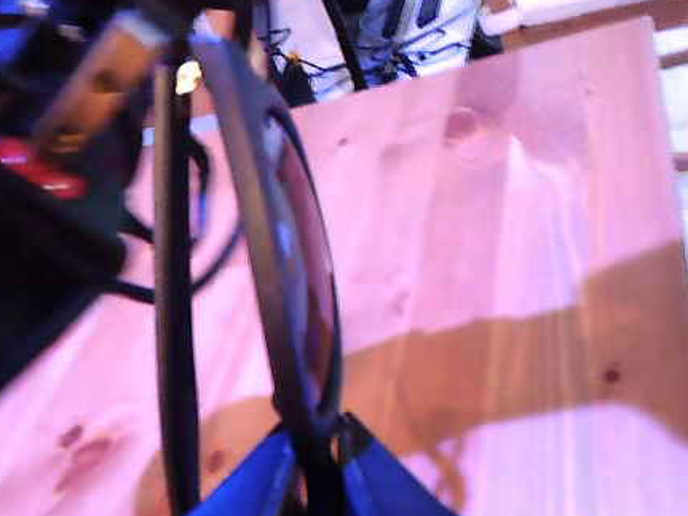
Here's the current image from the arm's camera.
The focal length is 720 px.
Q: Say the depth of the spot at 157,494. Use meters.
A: 0.357 meters, roughly.
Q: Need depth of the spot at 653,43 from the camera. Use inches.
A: Roughly 19.0 inches.
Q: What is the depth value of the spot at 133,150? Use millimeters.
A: Its depth is about 224 millimeters.
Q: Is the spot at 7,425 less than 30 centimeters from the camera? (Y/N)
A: N.
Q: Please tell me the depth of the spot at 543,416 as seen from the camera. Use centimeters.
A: The depth is 30.9 centimeters.
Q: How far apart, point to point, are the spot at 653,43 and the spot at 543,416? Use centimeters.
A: Roughly 29.0 centimeters in a straight line.
